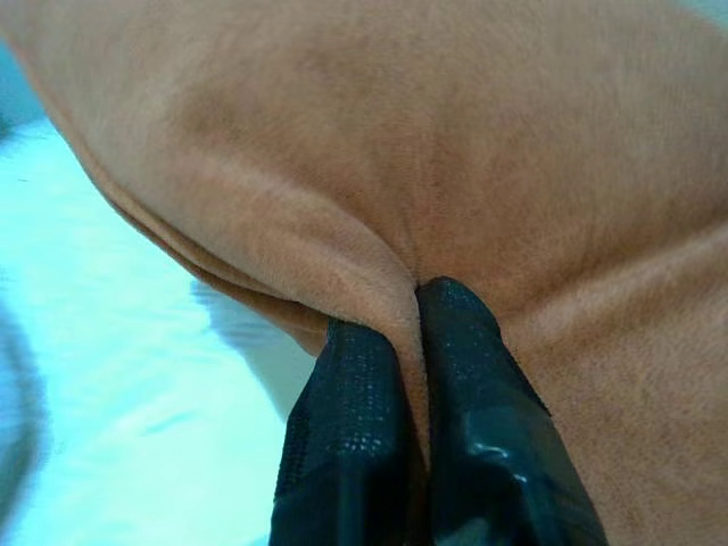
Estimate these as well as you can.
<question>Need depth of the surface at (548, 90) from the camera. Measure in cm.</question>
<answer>Approximately 10.0 cm.</answer>
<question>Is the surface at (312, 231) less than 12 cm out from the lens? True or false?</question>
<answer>true</answer>
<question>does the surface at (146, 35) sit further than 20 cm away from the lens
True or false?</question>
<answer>false</answer>
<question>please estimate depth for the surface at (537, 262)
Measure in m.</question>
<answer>0.100 m from the camera.</answer>
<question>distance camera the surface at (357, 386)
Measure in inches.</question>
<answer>The depth is 2.4 in.</answer>
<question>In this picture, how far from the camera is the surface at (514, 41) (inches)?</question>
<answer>Estimated at 3.9 in.</answer>
